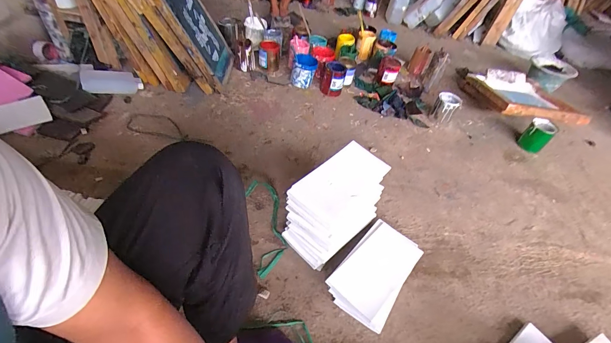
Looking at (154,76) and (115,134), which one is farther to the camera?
(154,76)

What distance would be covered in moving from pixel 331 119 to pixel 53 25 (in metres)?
1.163

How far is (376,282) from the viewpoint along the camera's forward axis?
77.3 cm

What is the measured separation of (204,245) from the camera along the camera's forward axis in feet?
1.503

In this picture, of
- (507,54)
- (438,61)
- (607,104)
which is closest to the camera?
(438,61)

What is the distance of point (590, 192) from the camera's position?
1.205m

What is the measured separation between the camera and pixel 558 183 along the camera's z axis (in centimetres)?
122.2

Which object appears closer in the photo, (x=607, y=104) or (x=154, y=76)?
(x=154, y=76)

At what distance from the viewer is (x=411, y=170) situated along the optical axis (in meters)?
1.191

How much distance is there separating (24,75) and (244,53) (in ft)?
2.688

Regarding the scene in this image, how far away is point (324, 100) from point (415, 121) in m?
0.449

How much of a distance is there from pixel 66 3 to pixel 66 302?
1297 mm

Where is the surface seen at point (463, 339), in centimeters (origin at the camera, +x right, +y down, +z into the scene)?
(41.3, 44.0, 77.1)

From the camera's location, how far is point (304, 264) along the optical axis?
2.784ft

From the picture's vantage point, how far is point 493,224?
1.059 metres

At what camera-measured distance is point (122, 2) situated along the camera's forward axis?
40.78 inches

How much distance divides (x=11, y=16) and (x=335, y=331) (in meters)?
1.569

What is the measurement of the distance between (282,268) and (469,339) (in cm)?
52.6

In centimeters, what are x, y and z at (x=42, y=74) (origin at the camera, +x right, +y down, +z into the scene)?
(-97.5, -36.2, 109.5)

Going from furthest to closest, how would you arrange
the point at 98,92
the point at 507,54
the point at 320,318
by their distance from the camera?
the point at 507,54
the point at 98,92
the point at 320,318

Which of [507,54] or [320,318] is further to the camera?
[507,54]

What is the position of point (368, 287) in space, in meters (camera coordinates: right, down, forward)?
(0.162, 0.300, 0.762)

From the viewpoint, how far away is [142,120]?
3.910ft
